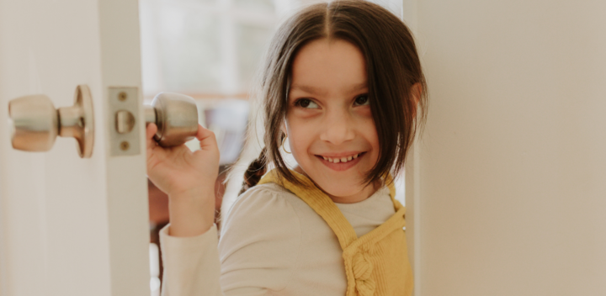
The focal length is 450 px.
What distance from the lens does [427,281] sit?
86 centimetres

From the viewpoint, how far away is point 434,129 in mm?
799

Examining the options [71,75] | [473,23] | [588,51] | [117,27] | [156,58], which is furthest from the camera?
[156,58]

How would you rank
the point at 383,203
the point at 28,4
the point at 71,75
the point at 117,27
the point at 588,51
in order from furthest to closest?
1. the point at 383,203
2. the point at 588,51
3. the point at 28,4
4. the point at 71,75
5. the point at 117,27

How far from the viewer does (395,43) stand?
769 millimetres

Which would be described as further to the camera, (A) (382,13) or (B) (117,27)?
(A) (382,13)

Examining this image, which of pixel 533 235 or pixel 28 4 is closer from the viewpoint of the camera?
pixel 28 4

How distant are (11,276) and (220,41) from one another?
13.1 ft

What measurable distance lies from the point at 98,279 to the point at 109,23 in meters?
0.19

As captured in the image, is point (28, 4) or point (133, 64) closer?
point (133, 64)

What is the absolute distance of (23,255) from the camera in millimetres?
603

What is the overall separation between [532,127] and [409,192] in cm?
26

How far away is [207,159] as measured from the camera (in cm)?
54

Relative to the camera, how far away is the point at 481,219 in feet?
2.42

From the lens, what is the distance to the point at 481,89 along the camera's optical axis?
28.0 inches

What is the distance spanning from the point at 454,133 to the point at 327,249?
0.30 metres

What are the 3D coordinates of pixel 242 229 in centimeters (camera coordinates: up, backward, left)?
(-13, -74, 10)

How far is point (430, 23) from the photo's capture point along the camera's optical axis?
775 mm

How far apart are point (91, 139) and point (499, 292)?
653 mm

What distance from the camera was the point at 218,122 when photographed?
3111 millimetres

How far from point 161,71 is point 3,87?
3.43 metres

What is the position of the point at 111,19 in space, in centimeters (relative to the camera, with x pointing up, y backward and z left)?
(9, -32, 14)

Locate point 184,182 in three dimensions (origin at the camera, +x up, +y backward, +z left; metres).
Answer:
(-0.04, -0.51, 0.13)
